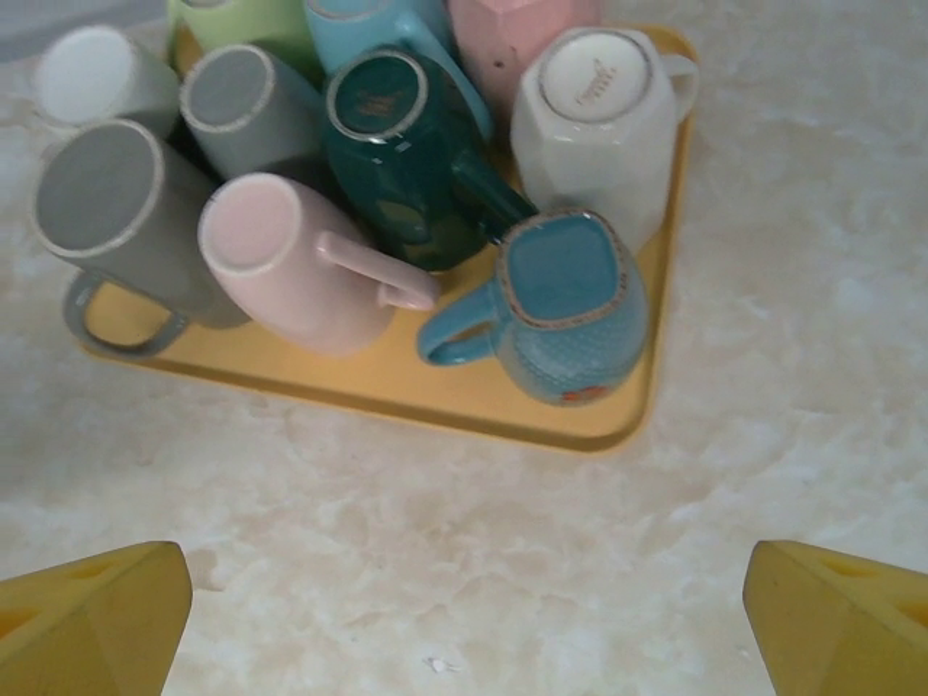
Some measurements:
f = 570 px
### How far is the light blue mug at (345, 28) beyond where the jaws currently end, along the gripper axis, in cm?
The light blue mug at (345, 28) is 26.2 cm ahead.

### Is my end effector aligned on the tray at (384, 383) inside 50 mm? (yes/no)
No.

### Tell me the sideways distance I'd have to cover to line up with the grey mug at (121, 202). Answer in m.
Best guess: 0.163 m to the left.

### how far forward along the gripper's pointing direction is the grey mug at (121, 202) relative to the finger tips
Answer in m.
I'd say 0.205 m.

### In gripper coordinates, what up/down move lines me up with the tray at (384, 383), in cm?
The TCP, moving up or down in the gripper frame to center on the tray at (384, 383), needs to go 9.2 cm down.

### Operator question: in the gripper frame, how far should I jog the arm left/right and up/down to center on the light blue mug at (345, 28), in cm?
To center the light blue mug at (345, 28) on the tool axis, the gripper moves 6.0 cm to the left and 9.6 cm up.

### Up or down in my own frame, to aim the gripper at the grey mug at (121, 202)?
To aim directly at the grey mug at (121, 202), the end effector must shift, in its own frame, up.

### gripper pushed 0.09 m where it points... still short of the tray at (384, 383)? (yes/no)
Yes.

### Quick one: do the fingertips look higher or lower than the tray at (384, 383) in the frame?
The fingertips are lower in the frame.

